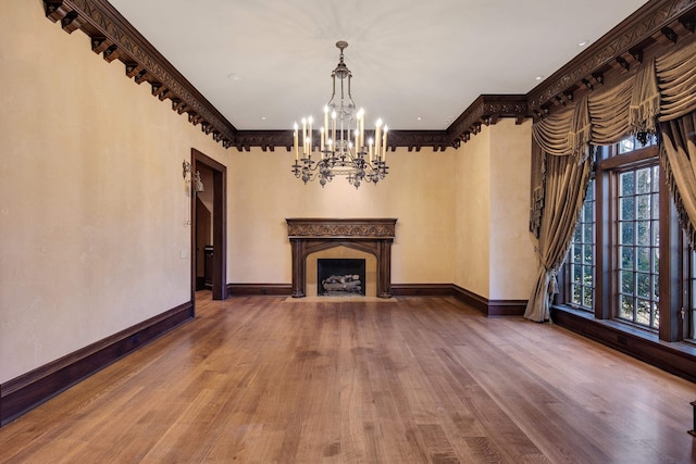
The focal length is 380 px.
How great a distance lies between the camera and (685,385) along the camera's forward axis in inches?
122

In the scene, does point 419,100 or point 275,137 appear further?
point 275,137

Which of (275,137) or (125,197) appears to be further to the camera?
(275,137)

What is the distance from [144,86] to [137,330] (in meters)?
2.77

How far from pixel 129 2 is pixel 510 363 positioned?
4830 mm

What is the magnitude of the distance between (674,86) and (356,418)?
12.2 ft

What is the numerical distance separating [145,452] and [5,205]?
1.86 meters

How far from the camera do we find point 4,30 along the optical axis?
99.3 inches

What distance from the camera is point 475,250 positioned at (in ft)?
20.7

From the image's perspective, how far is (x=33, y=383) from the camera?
272cm

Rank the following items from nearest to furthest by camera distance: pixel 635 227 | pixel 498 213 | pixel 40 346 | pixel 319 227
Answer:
1. pixel 40 346
2. pixel 635 227
3. pixel 498 213
4. pixel 319 227

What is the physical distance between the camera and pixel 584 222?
5.04 m

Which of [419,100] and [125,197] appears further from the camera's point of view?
[419,100]

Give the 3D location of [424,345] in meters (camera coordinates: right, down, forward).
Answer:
(0.87, 1.29, 4.29)

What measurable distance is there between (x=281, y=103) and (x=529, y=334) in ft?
15.8

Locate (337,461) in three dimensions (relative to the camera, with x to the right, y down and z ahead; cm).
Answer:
(-6, 128, 211)

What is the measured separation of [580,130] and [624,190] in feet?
2.83

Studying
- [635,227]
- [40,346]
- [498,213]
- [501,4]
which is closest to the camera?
[40,346]

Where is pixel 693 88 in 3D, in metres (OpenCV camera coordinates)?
(2.71, -1.13, 2.96)

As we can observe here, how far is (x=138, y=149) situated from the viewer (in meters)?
4.22

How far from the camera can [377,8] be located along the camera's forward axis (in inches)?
134

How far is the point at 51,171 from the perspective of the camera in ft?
9.52

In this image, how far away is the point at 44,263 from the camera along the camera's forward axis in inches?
111
